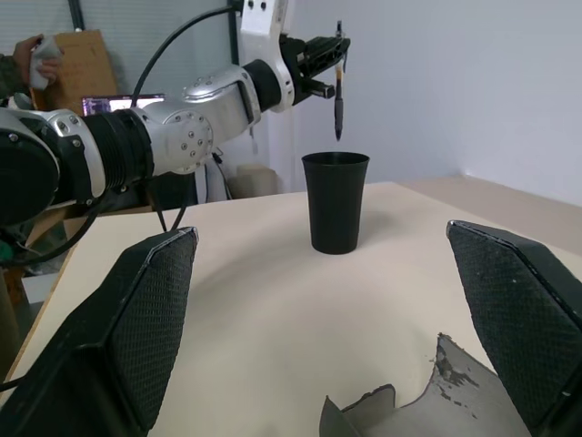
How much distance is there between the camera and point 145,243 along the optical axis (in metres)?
0.080

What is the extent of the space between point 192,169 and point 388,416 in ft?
0.788

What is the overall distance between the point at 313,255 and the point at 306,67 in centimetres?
21.3

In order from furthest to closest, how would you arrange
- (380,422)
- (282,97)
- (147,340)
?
(282,97) → (380,422) → (147,340)

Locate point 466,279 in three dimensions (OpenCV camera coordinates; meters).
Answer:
(0.046, 0.016, 0.091)

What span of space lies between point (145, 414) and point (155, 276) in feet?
0.084

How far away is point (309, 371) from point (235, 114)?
22.4cm

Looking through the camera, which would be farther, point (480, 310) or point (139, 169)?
point (139, 169)

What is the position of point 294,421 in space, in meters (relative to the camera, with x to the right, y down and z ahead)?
(0.004, 0.127, 0.222)

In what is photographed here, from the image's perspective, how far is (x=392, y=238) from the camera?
0.478m

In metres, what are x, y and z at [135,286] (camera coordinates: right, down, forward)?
(-0.028, 0.013, 0.066)

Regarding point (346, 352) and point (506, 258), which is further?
point (346, 352)

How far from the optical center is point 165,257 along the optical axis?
0.079 m

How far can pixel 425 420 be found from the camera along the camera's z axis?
21.5 centimetres

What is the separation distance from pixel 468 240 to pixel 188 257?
7.2 centimetres

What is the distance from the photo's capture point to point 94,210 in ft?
0.898

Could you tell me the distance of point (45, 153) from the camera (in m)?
0.213

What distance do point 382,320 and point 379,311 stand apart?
12 millimetres

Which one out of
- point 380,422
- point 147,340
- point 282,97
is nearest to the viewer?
point 147,340

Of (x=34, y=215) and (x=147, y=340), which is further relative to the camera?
(x=34, y=215)

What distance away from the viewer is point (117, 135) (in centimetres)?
26.0

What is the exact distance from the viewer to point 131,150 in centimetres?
26.8

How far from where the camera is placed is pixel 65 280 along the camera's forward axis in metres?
0.409
